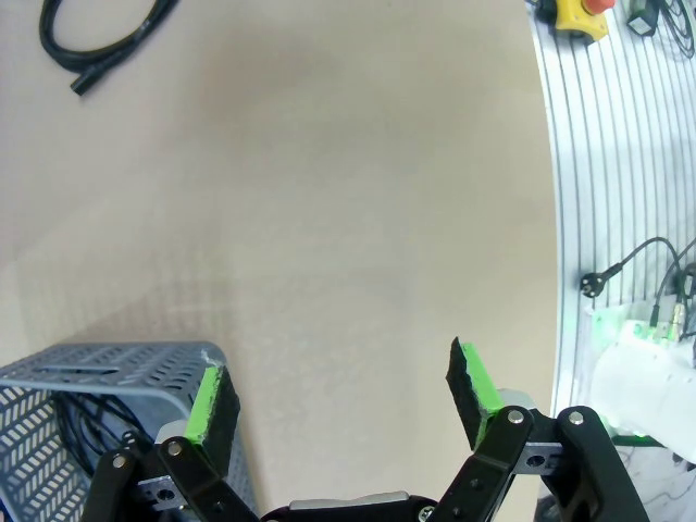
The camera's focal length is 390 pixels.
quick q: pixel (x=660, y=266) under 30cm from the cam? Answer in JSON.
Answer:
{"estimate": false}
What's the camera's distance to pixel (x=73, y=424)? I need it in cm. Answer in JSON.
Answer:
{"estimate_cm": 31.4}
What's the camera's distance to pixel (x=481, y=92)? I need it in cm. Answer in JSON.
Answer:
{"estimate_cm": 31.7}
Is the gap between the camera and pixel (x=522, y=247) smaller than 20cm? Answer in JSON.
Answer:
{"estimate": false}
Estimate the real-world distance between pixel (x=660, y=266) and pixel (x=73, y=424). I need it in cm. Answer in JSON.
Answer:
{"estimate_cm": 84.2}
How far into the scene is pixel (x=335, y=483), counting from the camera? I need it in cm. Answer in JSON.
Answer:
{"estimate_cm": 35.2}
Is pixel (x=361, y=439) further back in the scene than pixel (x=175, y=367)? Answer in JSON.
Answer:
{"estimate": true}
